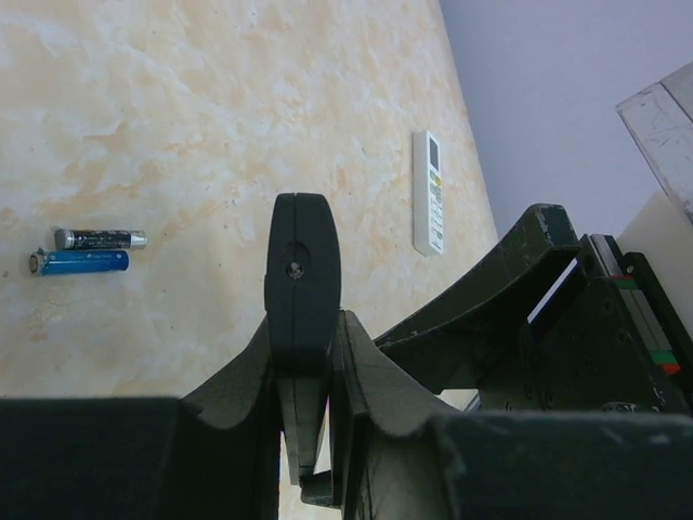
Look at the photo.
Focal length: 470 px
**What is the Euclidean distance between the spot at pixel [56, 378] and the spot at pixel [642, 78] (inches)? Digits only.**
31.5

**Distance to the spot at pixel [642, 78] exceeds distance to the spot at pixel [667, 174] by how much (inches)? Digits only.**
23.4

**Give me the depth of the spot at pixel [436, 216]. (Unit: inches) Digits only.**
20.9

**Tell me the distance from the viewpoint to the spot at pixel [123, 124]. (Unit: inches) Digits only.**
9.6

